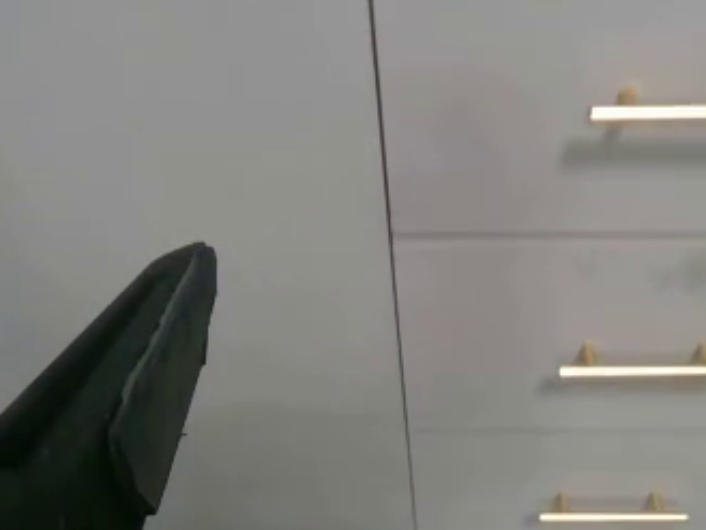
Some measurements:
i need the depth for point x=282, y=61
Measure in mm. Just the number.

418

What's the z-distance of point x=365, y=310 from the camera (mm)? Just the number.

546

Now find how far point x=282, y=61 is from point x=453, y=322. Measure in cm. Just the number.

23.9

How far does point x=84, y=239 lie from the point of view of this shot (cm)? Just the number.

53.3

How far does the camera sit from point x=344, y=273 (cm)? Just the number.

52.3

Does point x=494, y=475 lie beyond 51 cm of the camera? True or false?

True.

